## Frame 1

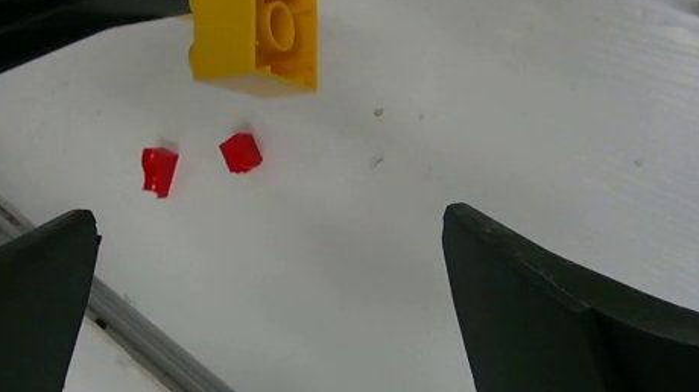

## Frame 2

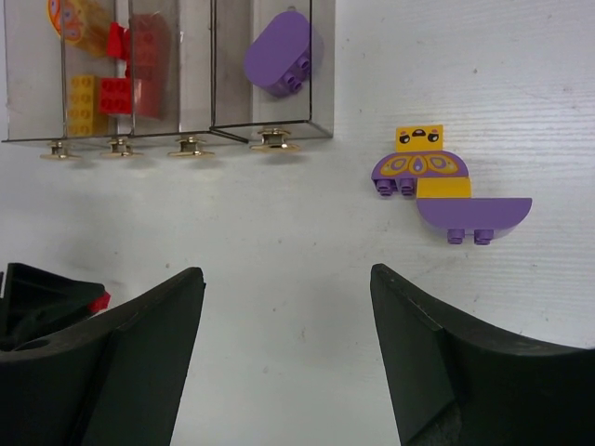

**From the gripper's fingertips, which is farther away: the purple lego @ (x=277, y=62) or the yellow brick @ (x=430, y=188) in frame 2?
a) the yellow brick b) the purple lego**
b) the purple lego

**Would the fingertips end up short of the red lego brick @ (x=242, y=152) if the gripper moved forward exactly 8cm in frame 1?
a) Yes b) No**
a) Yes

